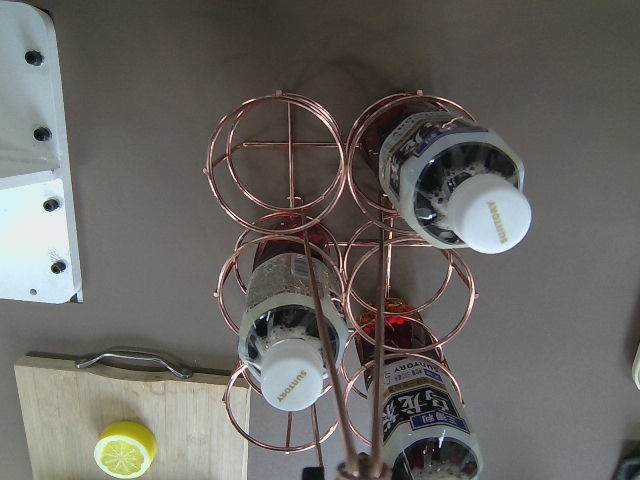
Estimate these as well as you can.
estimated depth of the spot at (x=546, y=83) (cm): 37.1
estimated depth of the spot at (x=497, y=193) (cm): 22.1
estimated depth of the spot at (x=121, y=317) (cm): 45.9
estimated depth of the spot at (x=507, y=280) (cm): 43.1
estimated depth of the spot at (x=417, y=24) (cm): 36.0
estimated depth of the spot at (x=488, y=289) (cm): 43.5
